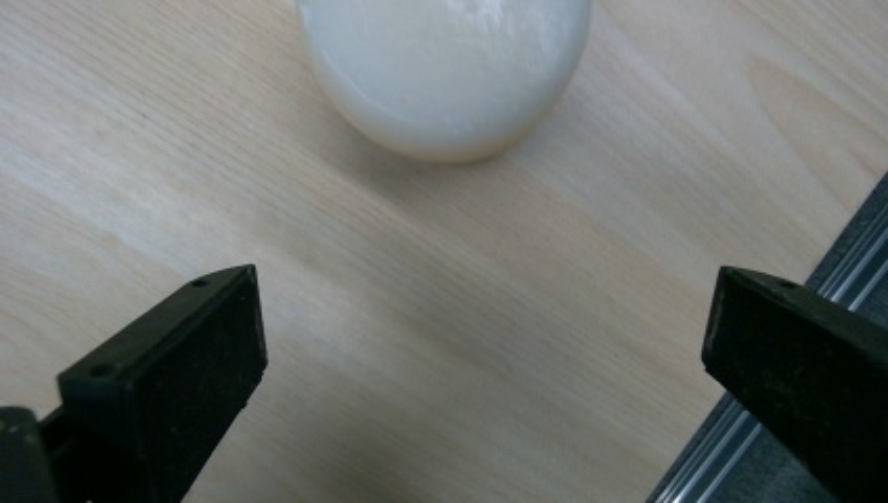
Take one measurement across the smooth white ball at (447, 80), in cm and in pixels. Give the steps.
Physical span: about 5.3 cm
Opposite edges: (319, 80), (568, 80)
Apparent span = 568 - 319 = 249 px
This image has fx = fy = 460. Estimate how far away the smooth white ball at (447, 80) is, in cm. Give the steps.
Distance = focal length * physical span / apparent span = 460 * 5.3 / 249 = 9.8 cm
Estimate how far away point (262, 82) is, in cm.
12.8
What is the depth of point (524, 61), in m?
0.092
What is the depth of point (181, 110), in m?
0.128
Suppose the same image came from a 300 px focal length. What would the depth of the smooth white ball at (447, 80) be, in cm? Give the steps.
Distance = focal length * physical span / apparent span = 300 * 5.3 / 249 = 6.4 cm
